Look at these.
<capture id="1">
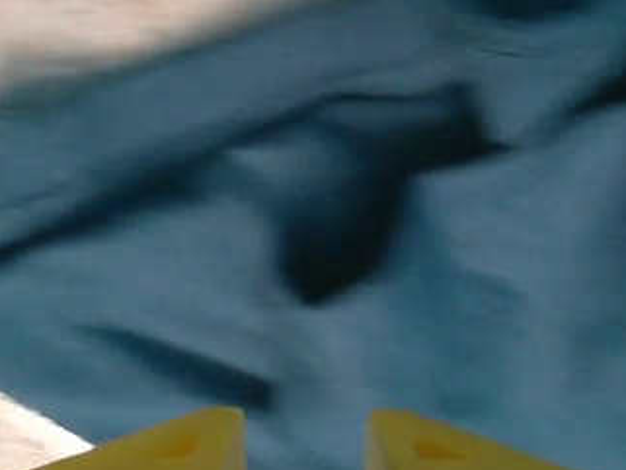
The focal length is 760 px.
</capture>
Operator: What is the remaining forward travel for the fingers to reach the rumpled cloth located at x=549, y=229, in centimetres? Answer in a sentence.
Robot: I'd say 9.6 centimeters.
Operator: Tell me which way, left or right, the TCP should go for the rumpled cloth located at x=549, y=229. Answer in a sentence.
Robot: For the rumpled cloth located at x=549, y=229, it's right.
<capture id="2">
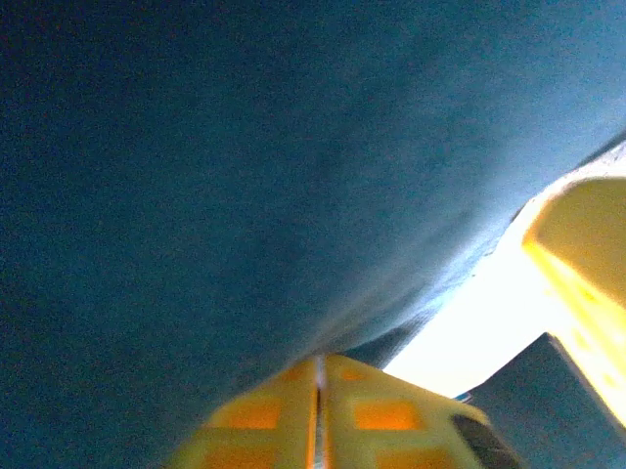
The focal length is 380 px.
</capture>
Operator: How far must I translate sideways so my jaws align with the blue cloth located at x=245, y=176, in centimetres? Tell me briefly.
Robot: 0.9 centimeters left or so.
